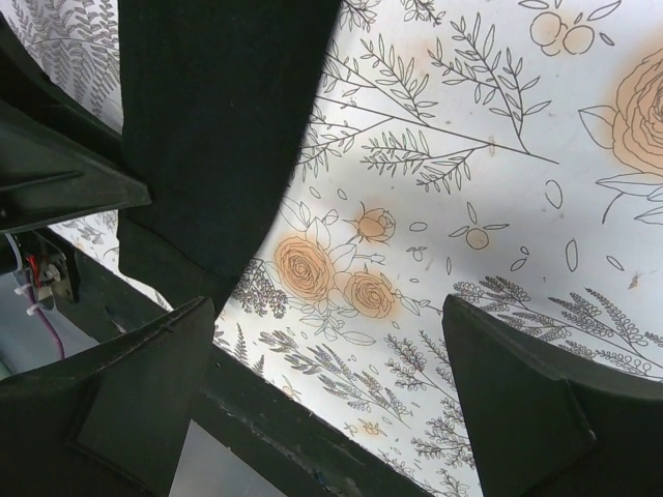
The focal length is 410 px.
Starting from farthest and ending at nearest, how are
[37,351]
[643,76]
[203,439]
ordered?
[37,351] > [203,439] > [643,76]

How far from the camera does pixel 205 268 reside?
250 mm

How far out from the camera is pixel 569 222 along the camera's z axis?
14.7 centimetres

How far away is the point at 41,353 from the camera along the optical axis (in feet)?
1.857

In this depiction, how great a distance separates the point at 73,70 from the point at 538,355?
1.034 ft

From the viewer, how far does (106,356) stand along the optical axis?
0.088 meters

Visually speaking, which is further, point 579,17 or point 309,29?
point 309,29

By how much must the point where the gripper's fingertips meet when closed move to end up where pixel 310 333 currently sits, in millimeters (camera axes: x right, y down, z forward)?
(-12, 30, 97)

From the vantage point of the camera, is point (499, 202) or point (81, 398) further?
point (499, 202)

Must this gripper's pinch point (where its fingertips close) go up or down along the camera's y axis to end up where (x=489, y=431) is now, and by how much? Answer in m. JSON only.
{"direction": "down", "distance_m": 0.027}

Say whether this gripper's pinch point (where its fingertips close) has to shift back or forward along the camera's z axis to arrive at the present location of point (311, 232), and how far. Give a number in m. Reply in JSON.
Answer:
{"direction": "forward", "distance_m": 0.065}

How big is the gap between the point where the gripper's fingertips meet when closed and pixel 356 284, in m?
0.064

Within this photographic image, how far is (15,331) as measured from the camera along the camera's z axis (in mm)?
598

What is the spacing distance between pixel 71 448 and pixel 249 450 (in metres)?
0.314

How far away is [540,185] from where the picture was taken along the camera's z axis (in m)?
0.147

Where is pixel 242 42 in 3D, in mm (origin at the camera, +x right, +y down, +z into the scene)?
(-39, -93, 179)

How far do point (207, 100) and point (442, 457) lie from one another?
230mm

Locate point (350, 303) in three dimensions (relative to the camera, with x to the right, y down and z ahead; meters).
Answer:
(0.010, 0.027, 0.219)

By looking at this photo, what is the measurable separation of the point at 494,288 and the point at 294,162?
0.360 ft

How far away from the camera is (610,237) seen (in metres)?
0.142

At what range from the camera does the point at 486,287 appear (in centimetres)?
17.4

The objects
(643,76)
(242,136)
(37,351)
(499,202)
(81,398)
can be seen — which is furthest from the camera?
(37,351)

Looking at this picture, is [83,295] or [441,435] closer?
[441,435]

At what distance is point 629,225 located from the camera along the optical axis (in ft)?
0.450

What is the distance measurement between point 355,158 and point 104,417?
140mm

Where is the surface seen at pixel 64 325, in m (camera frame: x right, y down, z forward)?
(-0.314, 0.085, 0.474)

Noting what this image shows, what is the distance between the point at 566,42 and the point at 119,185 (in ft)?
0.718
